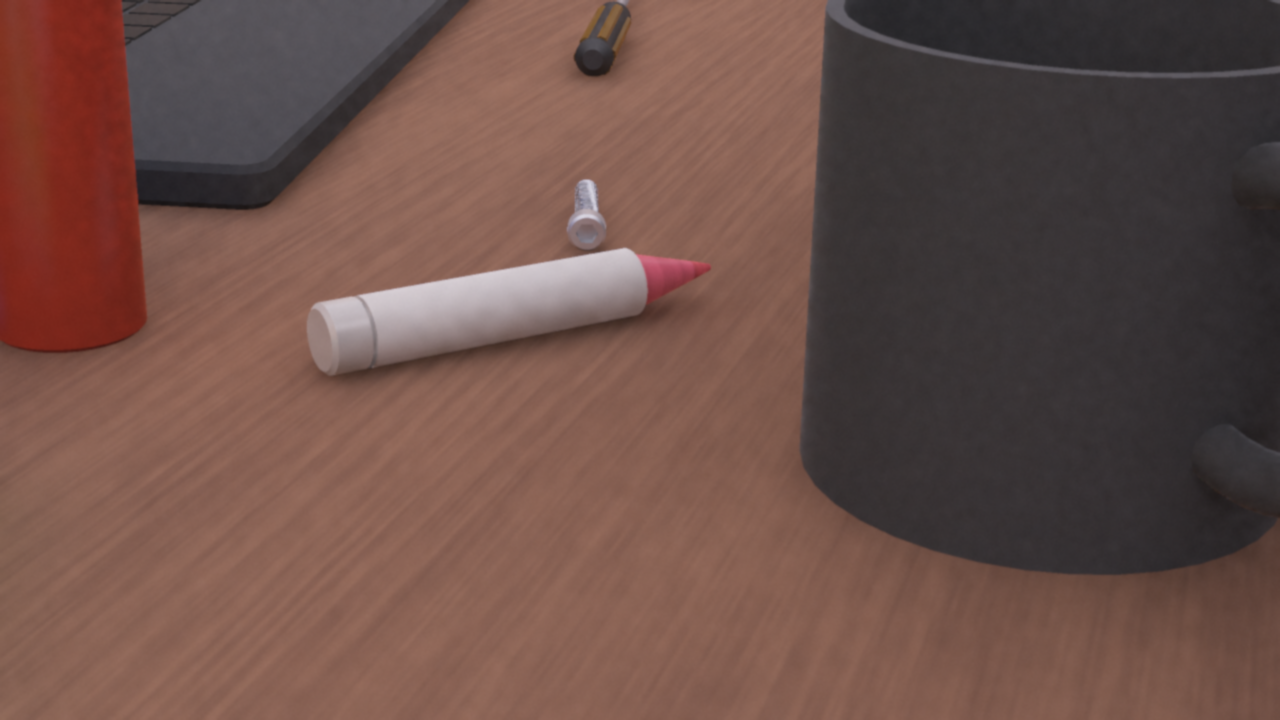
In the real scene, the screwdriver @ column 603, row 38 and the marker @ column 488, row 308 are separated by 250 mm, point to point.
The bolt @ column 586, row 218 and the marker @ column 488, row 308 differ in depth, and the closer of them is the marker.
The camera depth at the screwdriver @ column 603, row 38 is 617 mm.
Comparing how far the surface at column 269, row 413 and the surface at column 803, row 282 are from the camera, the nearer is the surface at column 269, row 413.
Measured in 3D, the distance from the bolt @ column 586, row 218 to the surface at column 291, row 43 is 196 mm.
In this image, the depth of the surface at column 150, row 29 is roughly 617 mm.
In camera coordinates, the surface at column 291, row 43 has a depth of 604 mm.
